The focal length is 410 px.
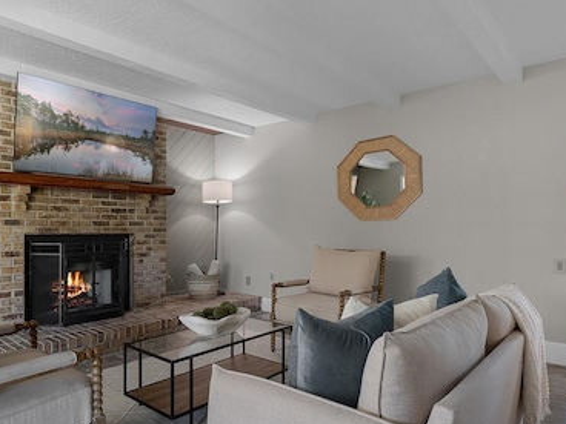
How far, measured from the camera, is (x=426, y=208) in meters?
4.37

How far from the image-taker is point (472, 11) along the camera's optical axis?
2636 millimetres

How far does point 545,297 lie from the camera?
3.82 meters

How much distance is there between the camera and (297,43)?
3.10 metres

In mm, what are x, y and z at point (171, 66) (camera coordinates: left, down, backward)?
(926, -1174, -3235)

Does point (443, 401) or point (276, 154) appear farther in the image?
point (276, 154)

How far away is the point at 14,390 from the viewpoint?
58.0 inches

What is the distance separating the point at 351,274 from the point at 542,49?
235 centimetres

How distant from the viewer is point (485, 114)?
4.12 meters

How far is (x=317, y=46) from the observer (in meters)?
3.22

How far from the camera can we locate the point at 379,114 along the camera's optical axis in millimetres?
4669

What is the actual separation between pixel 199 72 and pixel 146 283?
2.31m

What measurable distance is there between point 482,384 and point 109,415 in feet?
6.63

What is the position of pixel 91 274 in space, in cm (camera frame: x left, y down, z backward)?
(188, 61, -369)

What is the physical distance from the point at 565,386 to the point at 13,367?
3.65 metres

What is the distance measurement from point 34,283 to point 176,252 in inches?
82.9

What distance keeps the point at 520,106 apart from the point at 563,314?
1.80 meters

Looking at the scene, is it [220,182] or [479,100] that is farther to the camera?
[220,182]

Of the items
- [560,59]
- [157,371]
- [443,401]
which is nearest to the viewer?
[443,401]

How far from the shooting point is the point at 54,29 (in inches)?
98.2

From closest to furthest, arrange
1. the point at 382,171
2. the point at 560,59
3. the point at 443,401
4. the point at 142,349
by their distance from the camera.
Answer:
the point at 443,401, the point at 142,349, the point at 560,59, the point at 382,171

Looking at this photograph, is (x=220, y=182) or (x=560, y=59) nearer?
(x=560, y=59)

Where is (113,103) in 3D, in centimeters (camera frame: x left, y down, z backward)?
(175, -110, -394)
